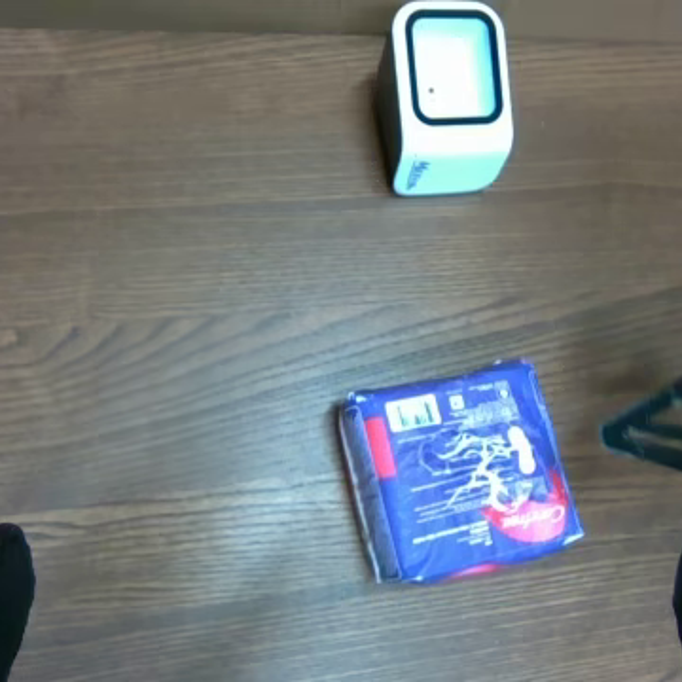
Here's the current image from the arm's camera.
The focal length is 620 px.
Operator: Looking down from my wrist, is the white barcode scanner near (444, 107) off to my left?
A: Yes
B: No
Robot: B
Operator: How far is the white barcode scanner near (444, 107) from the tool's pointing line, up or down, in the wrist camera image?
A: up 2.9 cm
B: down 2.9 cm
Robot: A
